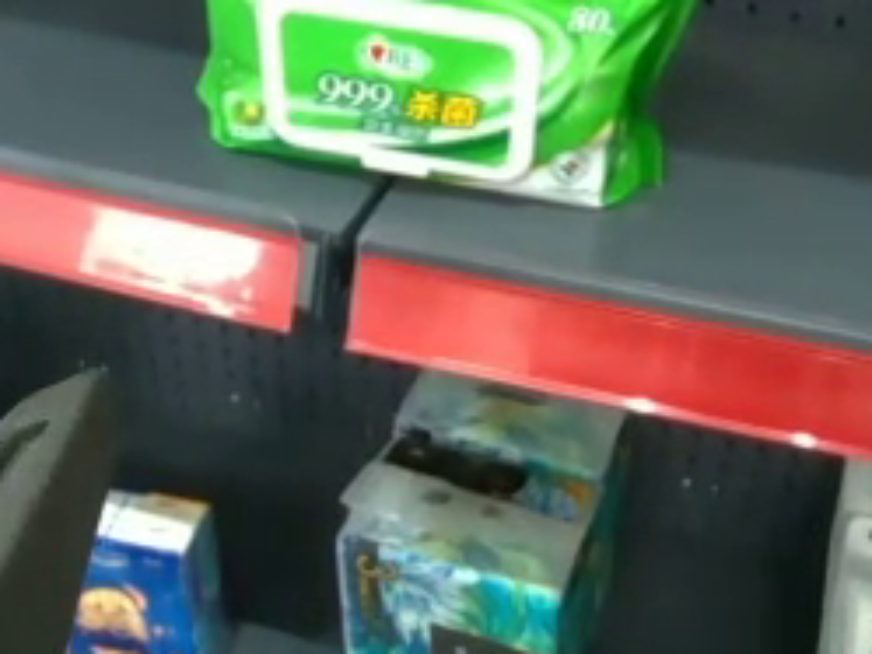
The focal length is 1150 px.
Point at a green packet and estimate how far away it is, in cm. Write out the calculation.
Pixel: (446, 36)
Edges: (208, 8), (659, 72)
Size in pixels = √((659 - 208)² + (72 - 8)²) = 456 px
True size ≈ 18.1 cm
Distance from the camera = focal length · true size / size in pixels = 1150 · 18.1 / 456 = 45.6 cm
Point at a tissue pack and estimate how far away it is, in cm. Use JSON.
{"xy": [148, 606], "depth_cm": 69.1}
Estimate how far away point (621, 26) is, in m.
0.432
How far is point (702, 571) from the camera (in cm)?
84.4
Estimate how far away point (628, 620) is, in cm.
81.2
